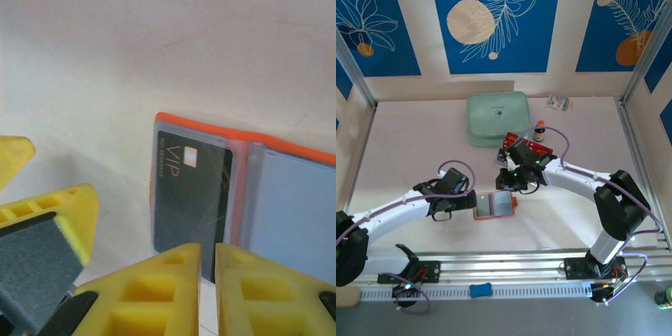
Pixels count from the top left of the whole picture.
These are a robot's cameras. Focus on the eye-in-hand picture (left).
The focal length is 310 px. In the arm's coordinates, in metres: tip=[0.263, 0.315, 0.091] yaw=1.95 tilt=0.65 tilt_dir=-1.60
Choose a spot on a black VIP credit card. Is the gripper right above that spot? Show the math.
Black VIP credit card: at (188, 202)
Spot straight below the gripper: (291, 188)
Error right in the image: about -0.061 m
Error up in the image: about -0.020 m
Image right, in the arm's axes = (cos(yaw), sin(yaw)) = (cos(1.95), sin(1.95)) = (-0.370, 0.929)
Image up, in the arm's axes = (-sin(yaw), cos(yaw)) = (-0.929, -0.370)
Move = error right * image right + error up * image up = -0.061 * (-0.370, 0.929) + (-0.020) * (-0.929, -0.370) = (0.041, -0.049) m
Target = tip + move = (0.263, 0.315) + (0.041, -0.049) = (0.304, 0.266) m
Distance to move = sqrt(0.041^2 + (-0.049)^2) = 0.064 m
Lined up (within 0.02 m)? 0.064 >= 0.02, so no
